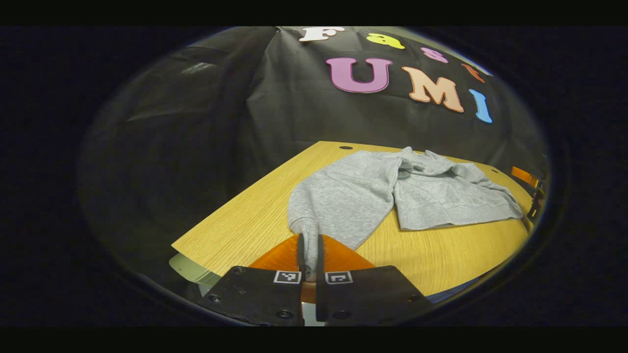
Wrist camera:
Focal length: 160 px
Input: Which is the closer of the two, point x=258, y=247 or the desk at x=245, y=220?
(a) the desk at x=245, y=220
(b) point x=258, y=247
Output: b
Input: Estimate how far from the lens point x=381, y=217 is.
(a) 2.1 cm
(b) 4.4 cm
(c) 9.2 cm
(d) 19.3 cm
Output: d
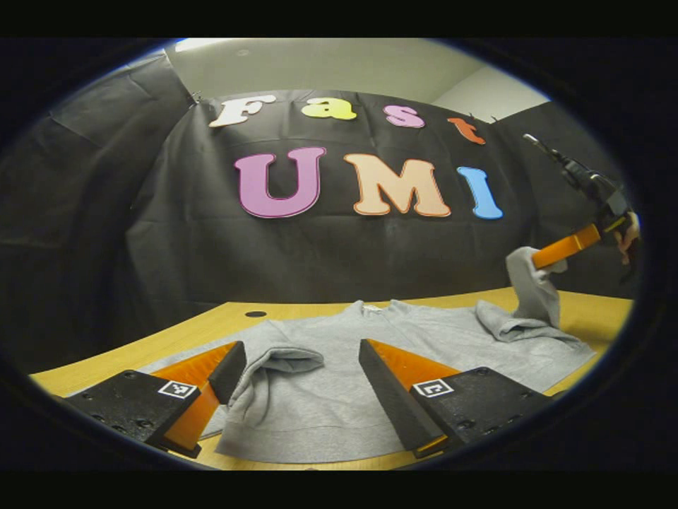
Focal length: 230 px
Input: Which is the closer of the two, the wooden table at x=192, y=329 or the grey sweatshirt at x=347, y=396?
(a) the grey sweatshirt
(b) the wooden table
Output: a
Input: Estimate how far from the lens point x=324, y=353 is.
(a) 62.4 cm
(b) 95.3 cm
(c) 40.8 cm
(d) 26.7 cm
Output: d
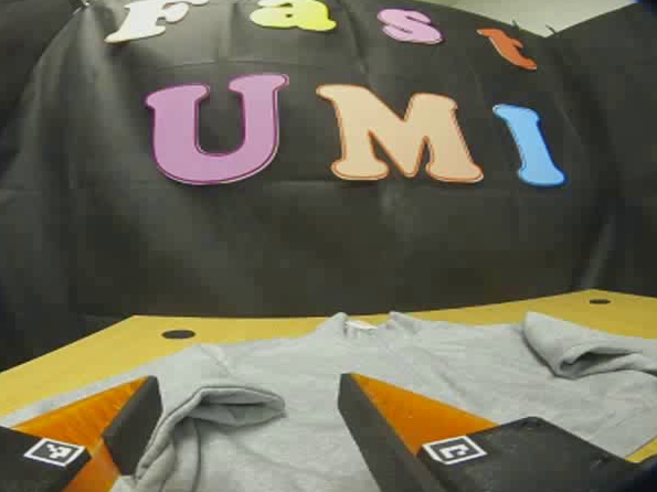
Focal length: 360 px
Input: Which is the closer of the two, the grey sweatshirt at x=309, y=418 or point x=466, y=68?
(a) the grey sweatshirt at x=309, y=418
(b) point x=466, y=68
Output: a
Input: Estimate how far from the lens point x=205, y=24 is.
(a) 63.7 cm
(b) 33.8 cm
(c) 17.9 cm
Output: a
